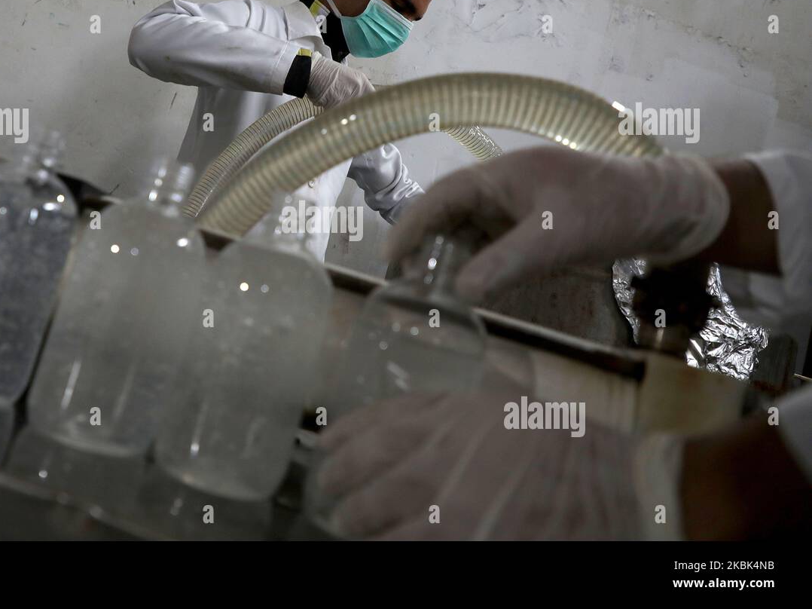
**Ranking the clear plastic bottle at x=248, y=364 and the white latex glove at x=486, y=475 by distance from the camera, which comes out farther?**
clear plastic bottle

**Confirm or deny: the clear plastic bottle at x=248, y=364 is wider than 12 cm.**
no

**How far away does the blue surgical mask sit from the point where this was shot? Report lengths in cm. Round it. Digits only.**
142

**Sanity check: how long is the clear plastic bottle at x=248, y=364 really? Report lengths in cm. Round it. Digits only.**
19

